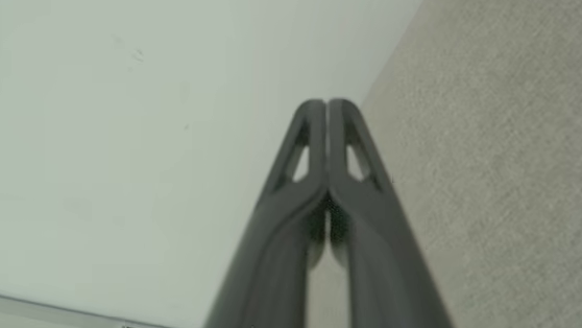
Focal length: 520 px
**how far is it the spot at (482, 183) to the spot at (459, 218)
[millimetres] Number only.**
25

**how far is it the spot at (145, 64) to the spot at (363, 30)
[millimetres] Number only.**
294

**how far is it the spot at (504, 6) to the spot at (98, 30)
[millimetres] Number only.**
539

**The spot at (459, 218): less than 140 mm from camera?**
No.

